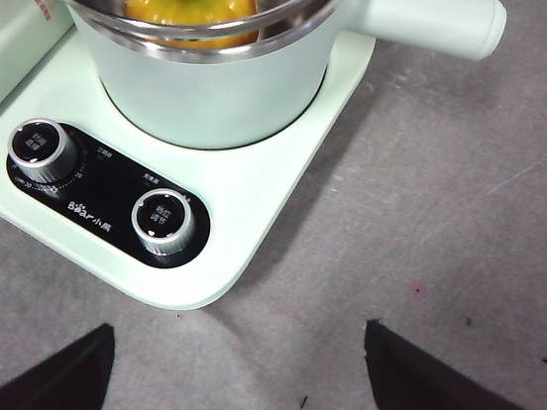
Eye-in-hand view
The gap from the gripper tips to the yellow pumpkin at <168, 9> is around 20.8 centimeters.
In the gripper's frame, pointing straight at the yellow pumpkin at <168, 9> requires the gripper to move up.
